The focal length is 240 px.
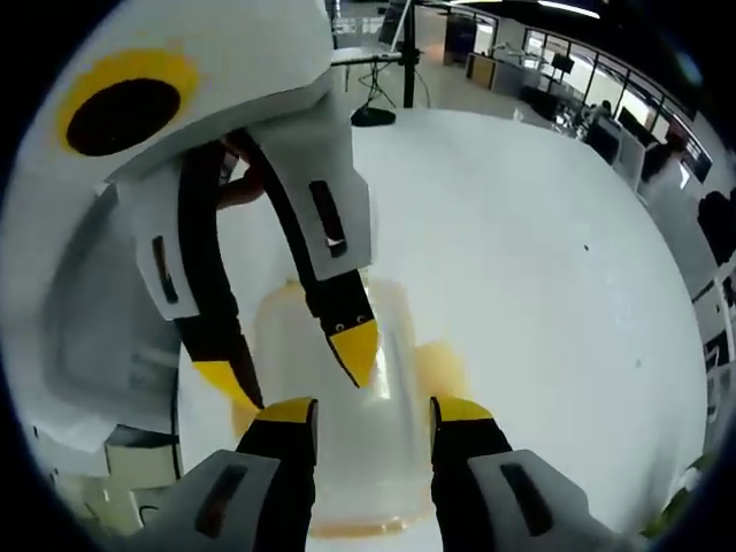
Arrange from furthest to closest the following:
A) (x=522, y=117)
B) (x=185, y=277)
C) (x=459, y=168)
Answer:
(x=522, y=117)
(x=459, y=168)
(x=185, y=277)

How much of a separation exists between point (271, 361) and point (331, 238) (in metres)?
0.181

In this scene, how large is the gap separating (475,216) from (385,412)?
10.56 inches

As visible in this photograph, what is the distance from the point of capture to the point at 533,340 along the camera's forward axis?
0.711 ft

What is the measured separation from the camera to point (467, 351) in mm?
217

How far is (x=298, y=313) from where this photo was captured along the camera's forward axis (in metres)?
0.241

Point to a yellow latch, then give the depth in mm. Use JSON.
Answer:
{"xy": [439, 366], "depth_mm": 211}

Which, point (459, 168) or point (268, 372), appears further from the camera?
point (459, 168)

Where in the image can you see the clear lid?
(345, 460)

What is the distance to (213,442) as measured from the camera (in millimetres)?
170

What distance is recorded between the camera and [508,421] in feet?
0.584

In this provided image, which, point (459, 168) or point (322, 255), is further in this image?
point (459, 168)

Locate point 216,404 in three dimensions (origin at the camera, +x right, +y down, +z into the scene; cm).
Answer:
(-16.0, 12.5, 19.1)

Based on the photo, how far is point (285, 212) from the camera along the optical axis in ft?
0.255

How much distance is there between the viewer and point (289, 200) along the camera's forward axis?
0.074 m

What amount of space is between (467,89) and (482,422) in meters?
4.670

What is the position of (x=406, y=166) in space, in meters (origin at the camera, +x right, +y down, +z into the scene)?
(0.058, -0.193, 0.366)

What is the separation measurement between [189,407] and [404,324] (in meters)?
0.256

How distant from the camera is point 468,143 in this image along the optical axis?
16.58 inches
